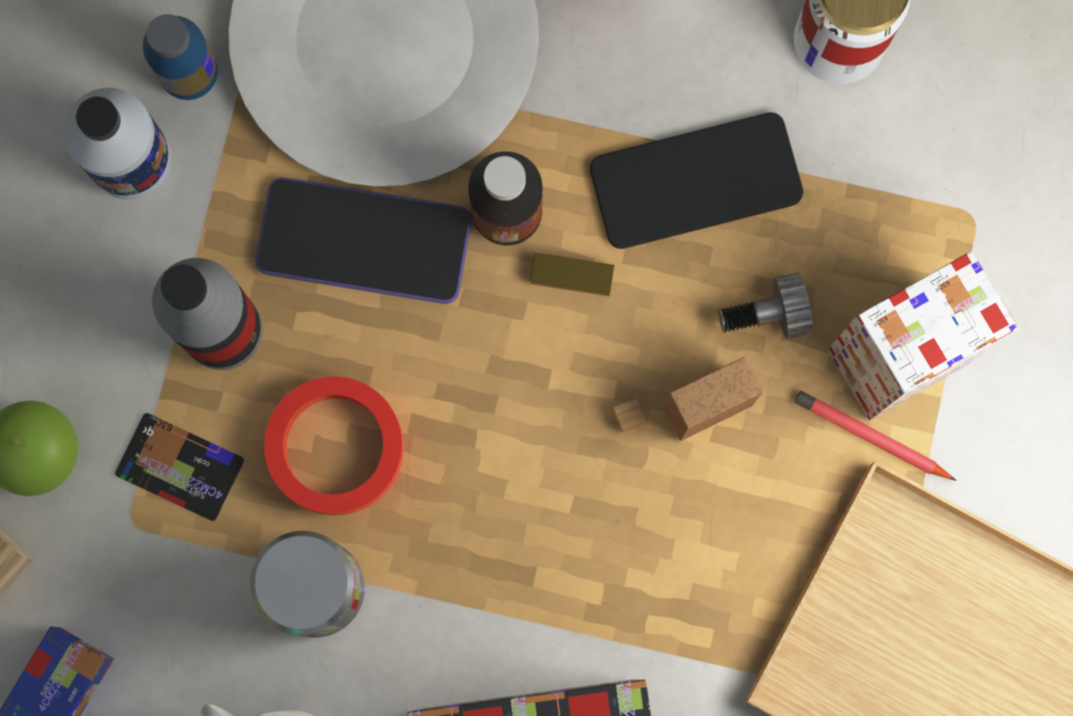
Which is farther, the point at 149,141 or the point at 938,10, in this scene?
the point at 938,10

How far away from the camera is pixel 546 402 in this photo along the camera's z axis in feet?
5.603

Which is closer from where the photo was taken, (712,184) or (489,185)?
(489,185)

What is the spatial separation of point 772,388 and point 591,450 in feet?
0.484

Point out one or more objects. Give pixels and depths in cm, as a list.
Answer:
- bolt (774, 309): 168.4 cm
- bottle (117, 143): 162.5 cm

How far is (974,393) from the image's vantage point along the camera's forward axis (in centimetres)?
170.9

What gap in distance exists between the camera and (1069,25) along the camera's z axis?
175.1 centimetres

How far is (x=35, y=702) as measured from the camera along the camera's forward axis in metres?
1.638

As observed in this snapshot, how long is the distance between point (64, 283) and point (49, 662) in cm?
29.4

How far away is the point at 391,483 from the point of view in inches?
66.52

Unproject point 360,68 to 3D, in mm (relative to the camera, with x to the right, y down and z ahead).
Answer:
(-138, -227, 1742)

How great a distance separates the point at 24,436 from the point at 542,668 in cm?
42.3

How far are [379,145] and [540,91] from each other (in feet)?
0.439

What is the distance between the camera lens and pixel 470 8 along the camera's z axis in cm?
174.8

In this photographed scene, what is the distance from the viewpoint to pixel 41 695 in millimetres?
1639

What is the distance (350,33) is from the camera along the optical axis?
1.746m

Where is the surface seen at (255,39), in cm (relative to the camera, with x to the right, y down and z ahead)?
(-22.0, -24.9, 173.7)
